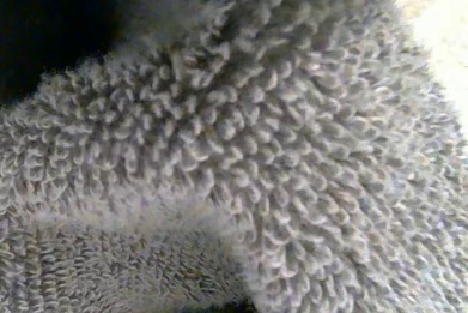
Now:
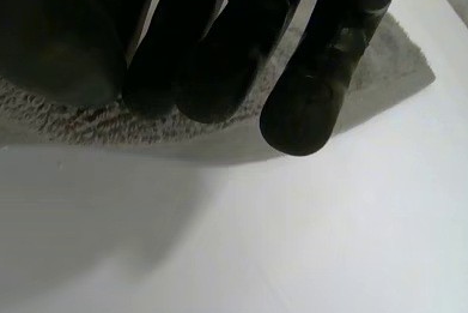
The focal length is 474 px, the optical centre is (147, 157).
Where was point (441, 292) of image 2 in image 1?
out of view
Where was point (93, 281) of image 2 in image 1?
out of view
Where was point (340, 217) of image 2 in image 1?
out of view
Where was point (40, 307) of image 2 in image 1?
out of view
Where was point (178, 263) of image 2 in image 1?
out of view
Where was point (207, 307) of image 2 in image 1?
out of view
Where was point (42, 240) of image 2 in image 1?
out of view
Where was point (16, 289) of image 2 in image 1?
out of view
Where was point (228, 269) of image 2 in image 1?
out of view
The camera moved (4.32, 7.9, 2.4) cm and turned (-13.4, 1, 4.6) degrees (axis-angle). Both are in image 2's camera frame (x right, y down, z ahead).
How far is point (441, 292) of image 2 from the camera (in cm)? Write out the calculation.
Same point in image 1: out of view, so can't triangulate
Depth ≈ 25.2 cm
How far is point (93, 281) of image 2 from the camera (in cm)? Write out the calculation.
Same point in image 1: out of view, so can't triangulate
Depth ≈ 14.4 cm
